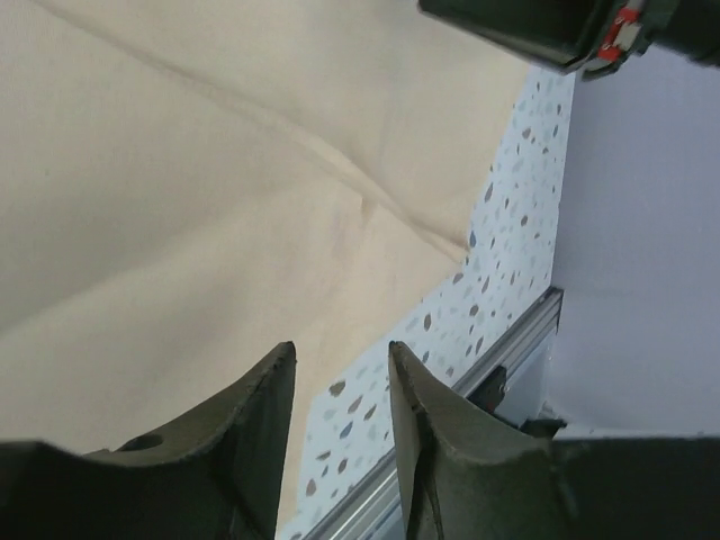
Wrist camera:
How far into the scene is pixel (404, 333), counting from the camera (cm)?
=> 43.6 centimeters.
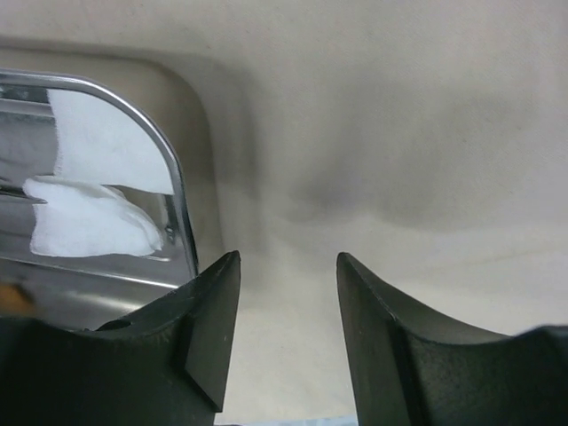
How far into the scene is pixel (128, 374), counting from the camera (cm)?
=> 5.2 centimeters.
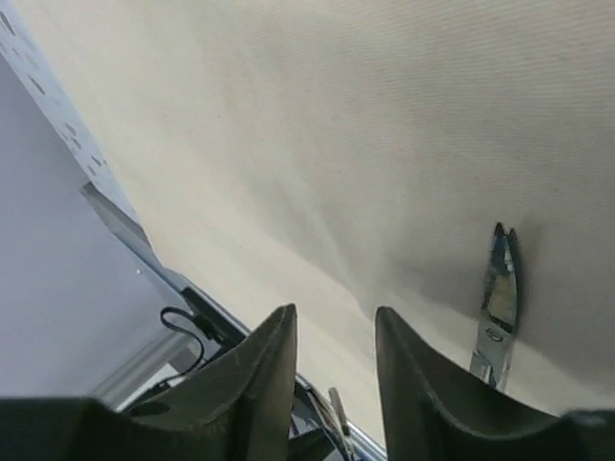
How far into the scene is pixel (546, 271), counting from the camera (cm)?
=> 10.0 centimeters.
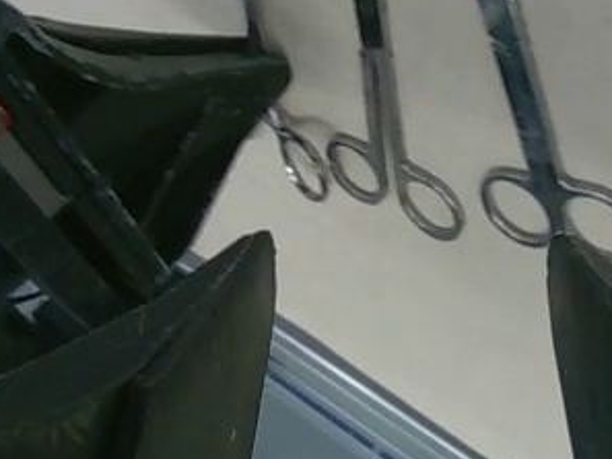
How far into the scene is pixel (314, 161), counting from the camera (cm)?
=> 30.1 centimeters.
